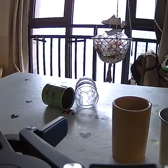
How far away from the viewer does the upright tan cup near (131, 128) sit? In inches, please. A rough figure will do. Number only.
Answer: 11
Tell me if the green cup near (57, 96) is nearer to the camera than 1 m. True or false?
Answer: true
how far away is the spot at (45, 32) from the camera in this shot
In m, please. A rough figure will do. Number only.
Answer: 2.60
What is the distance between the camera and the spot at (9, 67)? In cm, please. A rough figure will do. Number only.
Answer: 267
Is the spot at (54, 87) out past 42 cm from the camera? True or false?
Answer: true
